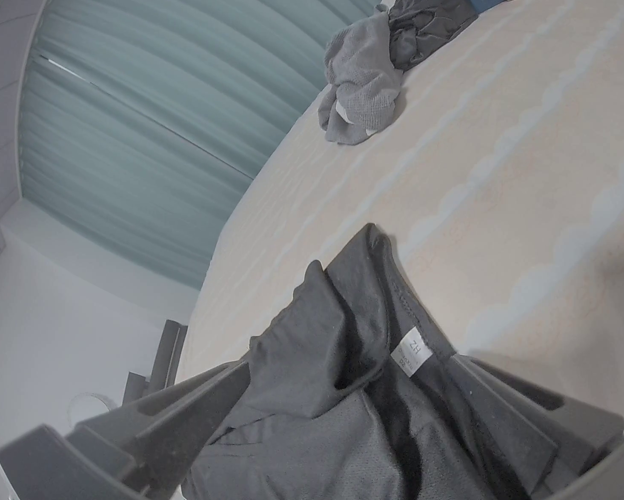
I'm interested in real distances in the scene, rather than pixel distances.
distance from pixel [488, 293] to pixel [492, 75] ... 21 cm.
depth order pixel [538, 155] vs pixel [492, 75] - farther ... Pixel [492, 75].
line length pixel [324, 128] to pixel [438, 380] ... 44 cm.
distance from camera to pixel [438, 380] ... 9 cm.
